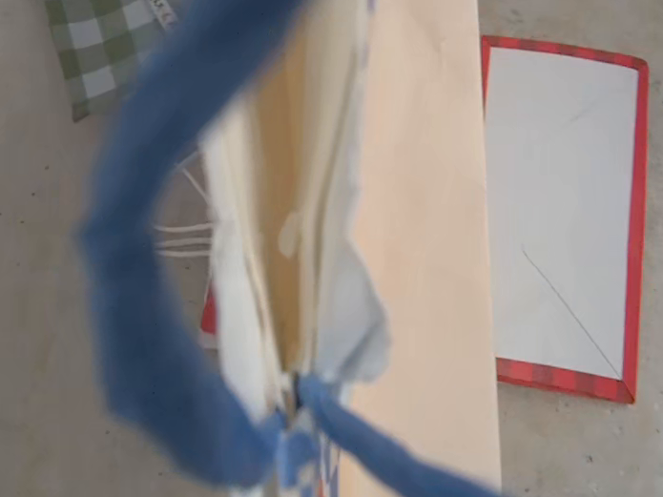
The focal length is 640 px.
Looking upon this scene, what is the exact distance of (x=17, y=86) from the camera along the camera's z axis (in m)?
0.510

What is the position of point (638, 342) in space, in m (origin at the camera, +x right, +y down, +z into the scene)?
(0.177, 0.051, 0.400)

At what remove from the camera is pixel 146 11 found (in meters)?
0.501

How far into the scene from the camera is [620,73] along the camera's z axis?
1.407 feet

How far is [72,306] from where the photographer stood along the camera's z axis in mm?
453

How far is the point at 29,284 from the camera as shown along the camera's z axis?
462 millimetres

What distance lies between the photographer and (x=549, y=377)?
396 mm

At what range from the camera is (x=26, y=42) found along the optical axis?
52.0cm

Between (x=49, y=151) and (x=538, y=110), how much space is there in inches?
14.31

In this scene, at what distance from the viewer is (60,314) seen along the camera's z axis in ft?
1.485

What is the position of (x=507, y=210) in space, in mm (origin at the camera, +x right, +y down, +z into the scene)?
(107, -23, 413)

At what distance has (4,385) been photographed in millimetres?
445

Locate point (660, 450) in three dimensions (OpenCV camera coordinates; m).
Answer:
(0.182, 0.106, 0.386)
